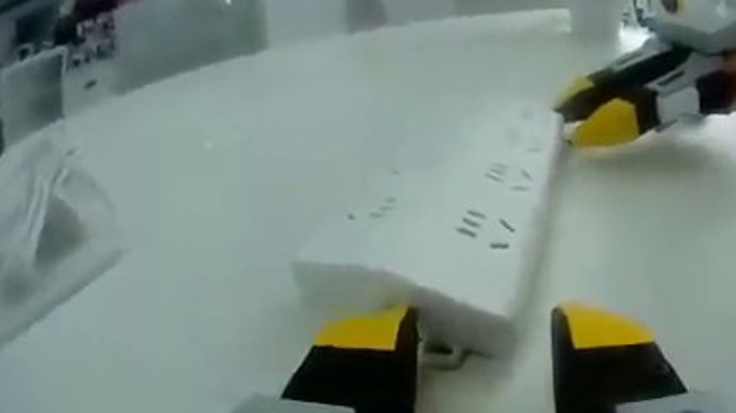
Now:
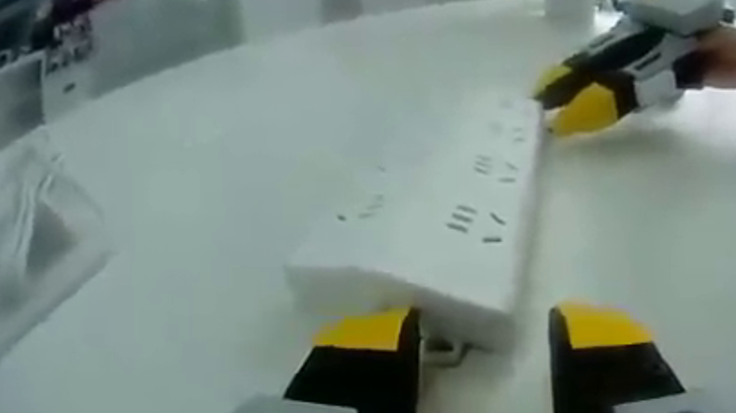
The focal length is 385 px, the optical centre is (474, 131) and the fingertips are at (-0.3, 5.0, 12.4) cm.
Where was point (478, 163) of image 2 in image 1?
[493, 170]
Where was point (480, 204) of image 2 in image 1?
[490, 210]
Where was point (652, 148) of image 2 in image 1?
[672, 165]
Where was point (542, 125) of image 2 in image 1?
[560, 137]
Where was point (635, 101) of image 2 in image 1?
[657, 117]
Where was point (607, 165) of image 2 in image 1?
[625, 179]
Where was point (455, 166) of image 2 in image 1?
[468, 173]
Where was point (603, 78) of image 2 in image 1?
[626, 93]
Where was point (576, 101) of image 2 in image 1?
[596, 115]
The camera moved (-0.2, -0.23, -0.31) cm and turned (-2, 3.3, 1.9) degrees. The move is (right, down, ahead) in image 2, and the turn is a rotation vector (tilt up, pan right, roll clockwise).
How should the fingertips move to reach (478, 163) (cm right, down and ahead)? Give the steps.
In image 1: (493, 170)
Lens distortion: small
Without the rotation = (493, 170) rotated by (2, -3.3, -1.9) degrees = (472, 156)
Disparity in y = 156 - 163 = -7 px, too small to triangulate
Estimated depth ≈ 19.3 cm
Right of the camera = (x - centre x) * depth / focal length = (478 - 474) * 19.3 / 385 = 0.2 cm
Down from the camera = (y - centre y) * depth / focal length = (163 - 131) * 19.3 / 385 = 1.6 cm
Offset = (right, down, depth) - fingertips = (0.2, 1.6, 19.3) - (-0.3, 5.0, 12.4) = (0.5, -3.4, 6.9) cm
Would the fingertips close on that exact spot? no
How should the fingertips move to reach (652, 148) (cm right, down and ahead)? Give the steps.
In image 1: (672, 165)
Lens distortion: too large to triangulate
Estimated depth ≈ 25.5 cm
Right of the camera ≈ 12.7 cm
Down from the camera ≈ 1.2 cm
Offset = (right, down, depth) - fingertips = (12.7, 1.2, 25.5) - (-0.3, 5.0, 12.4) = (13.0, -3.8, 13.1) cm
Would the fingertips close on that exact spot? no
